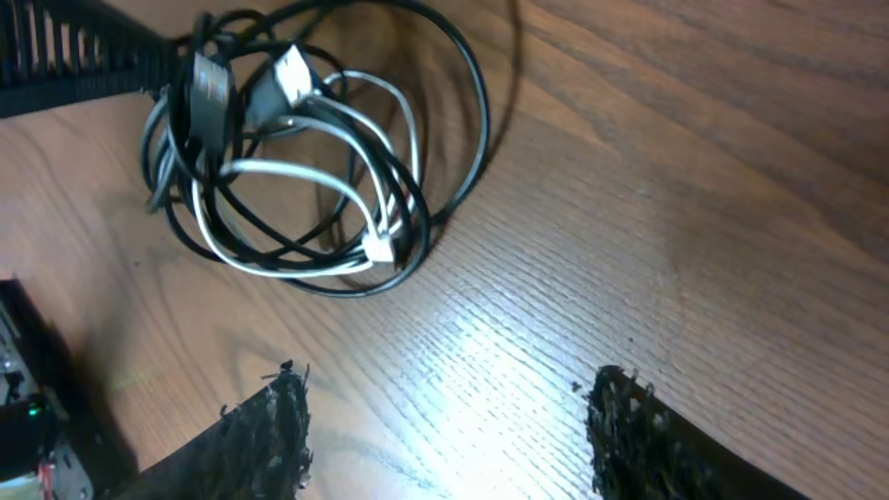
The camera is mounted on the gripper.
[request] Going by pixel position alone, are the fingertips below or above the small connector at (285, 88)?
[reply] below
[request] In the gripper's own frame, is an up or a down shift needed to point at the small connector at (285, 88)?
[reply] up
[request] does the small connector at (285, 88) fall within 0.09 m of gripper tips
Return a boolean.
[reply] false
